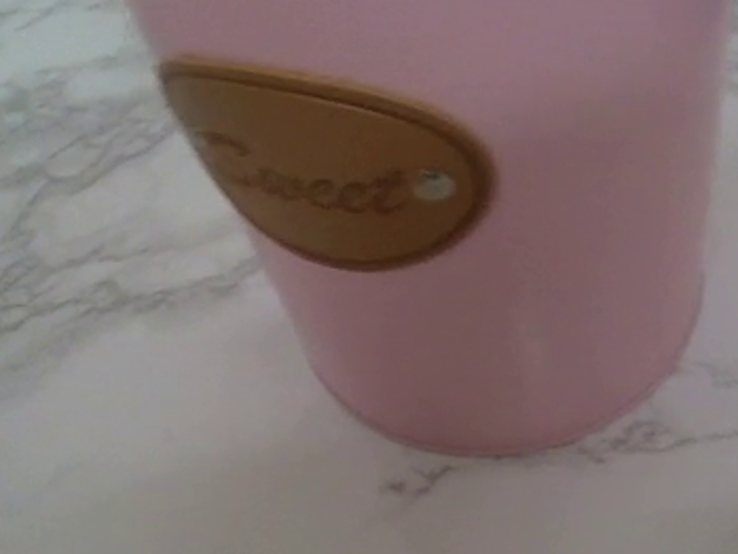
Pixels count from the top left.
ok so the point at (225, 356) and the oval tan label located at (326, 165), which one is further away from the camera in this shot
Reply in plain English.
The more distant is the point at (225, 356).
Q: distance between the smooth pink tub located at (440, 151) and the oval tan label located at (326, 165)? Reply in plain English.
Approximately 1.7 centimetres.
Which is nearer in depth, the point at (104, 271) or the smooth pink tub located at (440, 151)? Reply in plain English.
The smooth pink tub located at (440, 151), I think.
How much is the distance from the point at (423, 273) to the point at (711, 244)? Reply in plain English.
About 10.8 centimetres, straight-line.
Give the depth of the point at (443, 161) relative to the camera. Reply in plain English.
Close to 11.9 centimetres.
